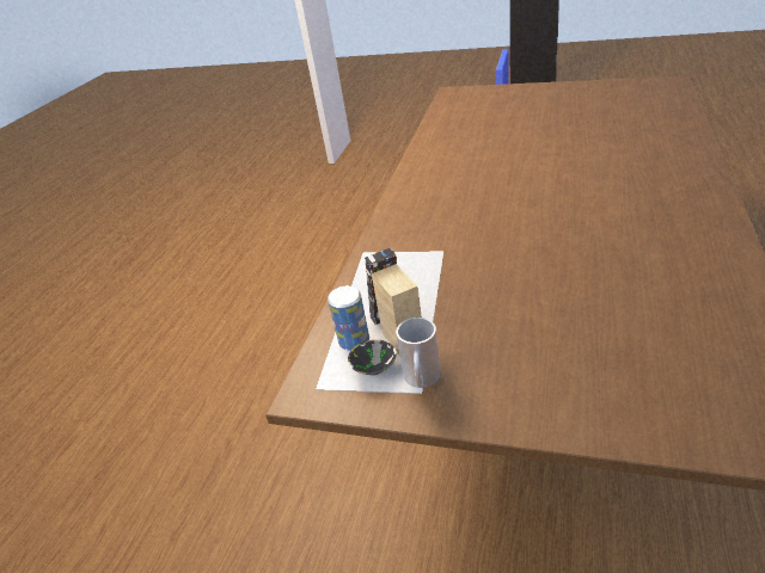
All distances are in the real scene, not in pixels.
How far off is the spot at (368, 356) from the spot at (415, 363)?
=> 16.9 cm
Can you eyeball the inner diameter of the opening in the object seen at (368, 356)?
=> 8.7 cm
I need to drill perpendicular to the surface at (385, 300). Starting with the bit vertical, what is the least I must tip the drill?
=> 89 deg
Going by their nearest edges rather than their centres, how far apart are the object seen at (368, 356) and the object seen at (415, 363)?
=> 1.4 cm
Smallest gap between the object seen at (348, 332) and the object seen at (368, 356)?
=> 1.2 cm
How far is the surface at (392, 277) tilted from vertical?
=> 90 deg
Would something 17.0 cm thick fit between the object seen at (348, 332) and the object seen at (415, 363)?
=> No
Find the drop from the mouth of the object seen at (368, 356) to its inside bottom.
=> 2.8 cm
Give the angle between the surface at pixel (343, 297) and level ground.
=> 1 deg
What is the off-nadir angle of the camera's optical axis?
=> 53 deg
